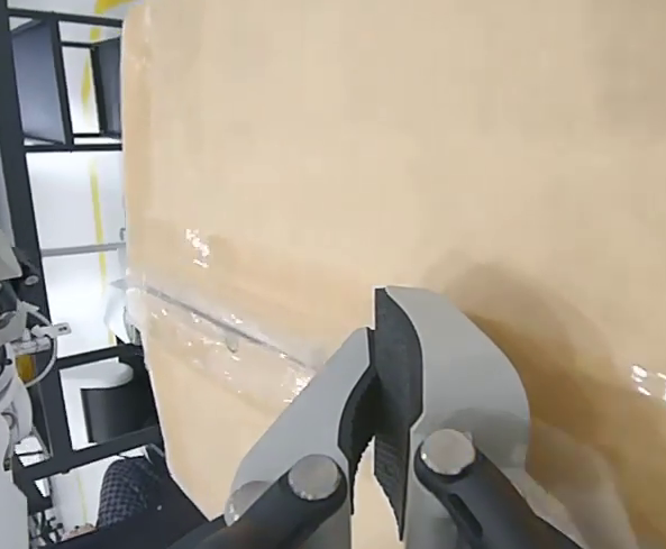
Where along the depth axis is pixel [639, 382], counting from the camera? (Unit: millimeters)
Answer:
89
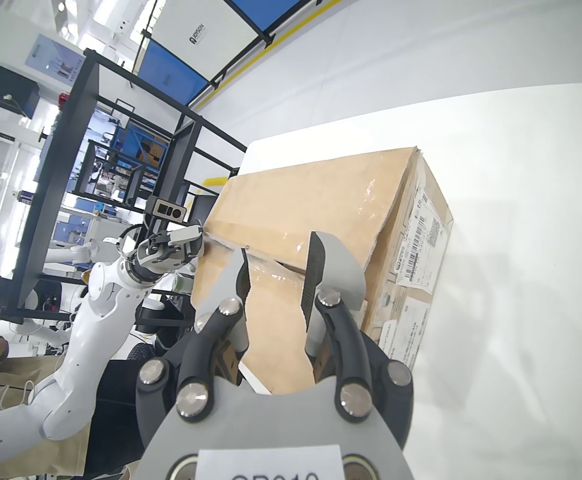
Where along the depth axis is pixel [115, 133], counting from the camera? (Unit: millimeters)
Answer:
2860
